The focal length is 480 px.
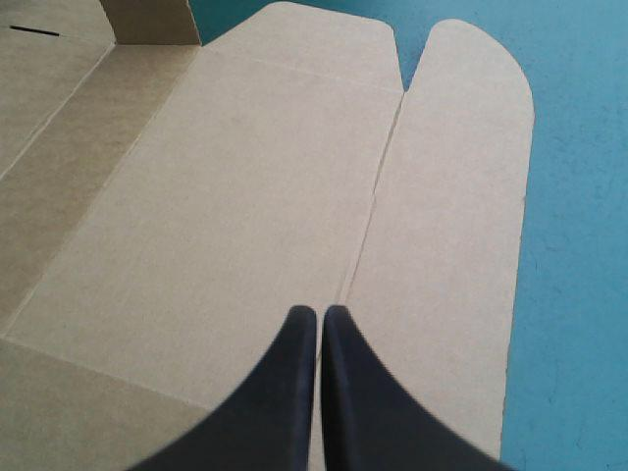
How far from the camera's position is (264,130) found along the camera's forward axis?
38.2 centimetres

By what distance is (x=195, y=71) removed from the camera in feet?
1.392

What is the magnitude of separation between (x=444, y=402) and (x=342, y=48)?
0.308m

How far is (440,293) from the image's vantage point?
30.0 cm

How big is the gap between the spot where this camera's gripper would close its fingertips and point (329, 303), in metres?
0.179

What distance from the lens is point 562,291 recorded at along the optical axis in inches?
11.72

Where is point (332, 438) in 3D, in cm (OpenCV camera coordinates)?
(0.3, 3.9, 8.4)

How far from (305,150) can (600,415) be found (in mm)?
247

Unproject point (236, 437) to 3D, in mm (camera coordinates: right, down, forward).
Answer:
(-10, 31, 67)

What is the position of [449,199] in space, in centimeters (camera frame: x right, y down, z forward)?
(9.6, -0.9, 33.9)

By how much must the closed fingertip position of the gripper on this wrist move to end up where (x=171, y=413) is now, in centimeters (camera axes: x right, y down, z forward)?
(-7.7, 7.6, 14.0)

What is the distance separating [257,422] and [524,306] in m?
0.262

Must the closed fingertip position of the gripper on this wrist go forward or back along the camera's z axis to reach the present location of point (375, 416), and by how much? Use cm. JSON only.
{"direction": "back", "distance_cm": 4.9}

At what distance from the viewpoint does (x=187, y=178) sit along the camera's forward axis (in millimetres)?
357

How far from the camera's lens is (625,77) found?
402 millimetres

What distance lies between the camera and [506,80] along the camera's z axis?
404 millimetres

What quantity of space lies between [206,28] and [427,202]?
27.1cm

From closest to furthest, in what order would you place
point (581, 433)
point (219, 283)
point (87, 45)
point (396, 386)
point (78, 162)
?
point (396, 386)
point (581, 433)
point (219, 283)
point (78, 162)
point (87, 45)

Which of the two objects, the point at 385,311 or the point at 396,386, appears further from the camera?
the point at 385,311

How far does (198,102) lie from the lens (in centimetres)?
40.2

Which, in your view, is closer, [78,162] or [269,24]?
[78,162]

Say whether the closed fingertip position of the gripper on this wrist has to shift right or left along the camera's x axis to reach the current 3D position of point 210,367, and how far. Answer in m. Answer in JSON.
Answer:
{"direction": "left", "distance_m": 0.059}

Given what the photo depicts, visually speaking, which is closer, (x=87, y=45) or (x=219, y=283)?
(x=219, y=283)

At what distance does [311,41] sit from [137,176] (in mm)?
201

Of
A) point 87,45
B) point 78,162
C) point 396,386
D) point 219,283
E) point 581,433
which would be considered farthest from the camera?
point 87,45

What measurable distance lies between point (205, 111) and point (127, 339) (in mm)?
192

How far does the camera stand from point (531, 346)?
280mm
